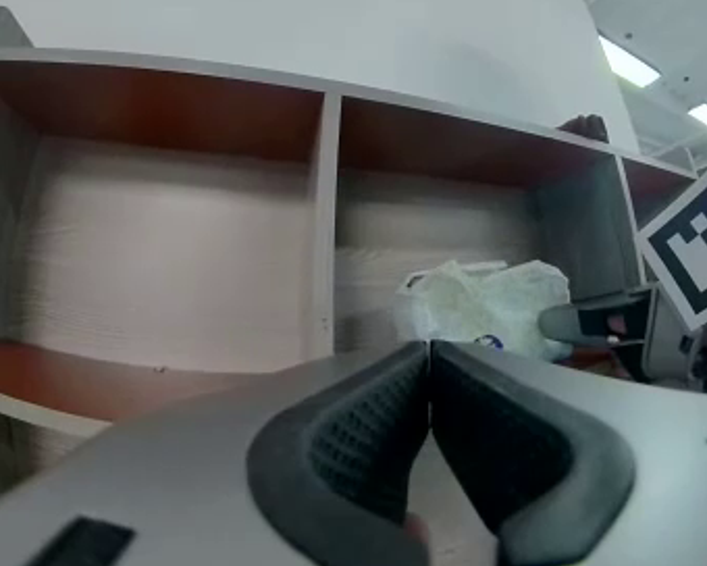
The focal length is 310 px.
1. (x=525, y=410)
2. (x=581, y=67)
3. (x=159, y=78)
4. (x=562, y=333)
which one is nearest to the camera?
(x=525, y=410)

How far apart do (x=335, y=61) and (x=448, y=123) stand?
193 mm

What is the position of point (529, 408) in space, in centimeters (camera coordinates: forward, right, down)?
(6.7, 3.9, 3.2)

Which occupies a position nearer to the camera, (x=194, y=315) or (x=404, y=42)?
(x=194, y=315)

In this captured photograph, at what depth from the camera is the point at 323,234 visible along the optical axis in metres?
0.182

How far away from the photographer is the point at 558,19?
0.428 meters

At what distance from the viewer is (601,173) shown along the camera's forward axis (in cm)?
26.5

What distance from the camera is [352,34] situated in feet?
1.045

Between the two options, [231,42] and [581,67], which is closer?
[231,42]

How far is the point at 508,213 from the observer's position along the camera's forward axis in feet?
1.182

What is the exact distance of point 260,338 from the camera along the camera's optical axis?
0.983 ft

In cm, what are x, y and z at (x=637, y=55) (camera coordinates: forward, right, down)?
(133.3, 214.3, -164.4)

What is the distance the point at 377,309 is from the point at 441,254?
0.093m

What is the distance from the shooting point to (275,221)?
302 millimetres

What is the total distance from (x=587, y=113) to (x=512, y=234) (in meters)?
0.340

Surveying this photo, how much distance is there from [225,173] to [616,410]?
0.326 m

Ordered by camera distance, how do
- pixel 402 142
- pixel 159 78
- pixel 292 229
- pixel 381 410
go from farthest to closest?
pixel 292 229 → pixel 402 142 → pixel 159 78 → pixel 381 410

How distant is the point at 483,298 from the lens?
9.55 inches

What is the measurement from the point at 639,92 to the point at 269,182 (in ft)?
11.250

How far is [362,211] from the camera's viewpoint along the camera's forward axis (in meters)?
0.320

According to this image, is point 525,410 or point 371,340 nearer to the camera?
point 525,410

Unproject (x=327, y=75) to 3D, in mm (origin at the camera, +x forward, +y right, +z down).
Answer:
(309, -40, -229)

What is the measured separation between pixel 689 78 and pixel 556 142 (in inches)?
134.08
